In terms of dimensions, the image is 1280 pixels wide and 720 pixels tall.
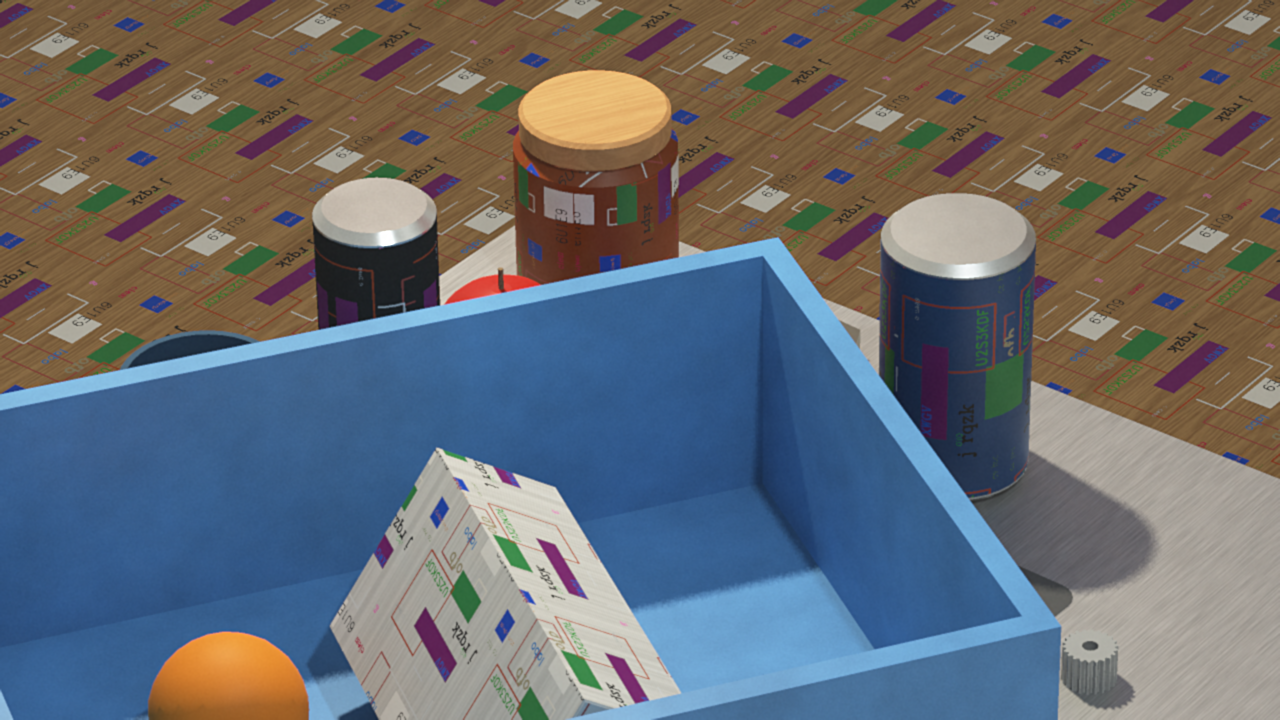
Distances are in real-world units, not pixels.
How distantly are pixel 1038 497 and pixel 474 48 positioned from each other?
2.193 m

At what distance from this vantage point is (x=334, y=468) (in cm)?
220.8

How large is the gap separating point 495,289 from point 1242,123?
207.4 cm

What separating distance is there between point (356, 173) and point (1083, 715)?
7.120 ft

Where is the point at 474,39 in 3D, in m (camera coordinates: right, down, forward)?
(-0.140, -0.271, 4.445)

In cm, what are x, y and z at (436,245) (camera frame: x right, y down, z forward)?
(-8.7, -4.9, 224.3)

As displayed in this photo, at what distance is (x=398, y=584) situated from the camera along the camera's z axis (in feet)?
6.946

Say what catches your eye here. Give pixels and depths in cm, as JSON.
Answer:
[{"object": "jar", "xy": [594, 177], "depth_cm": 236.4}]

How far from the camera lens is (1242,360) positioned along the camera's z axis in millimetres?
4017

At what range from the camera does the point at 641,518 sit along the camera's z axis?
2269 mm

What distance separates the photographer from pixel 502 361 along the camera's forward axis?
220.9 cm

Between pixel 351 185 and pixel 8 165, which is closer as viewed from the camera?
pixel 351 185

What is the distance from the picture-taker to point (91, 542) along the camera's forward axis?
2.184m

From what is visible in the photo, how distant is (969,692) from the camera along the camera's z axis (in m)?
2.003

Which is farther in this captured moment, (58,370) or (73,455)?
(58,370)

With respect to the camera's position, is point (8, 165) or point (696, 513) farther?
point (8, 165)

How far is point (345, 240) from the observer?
2220 mm

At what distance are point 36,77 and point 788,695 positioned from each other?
8.259 feet
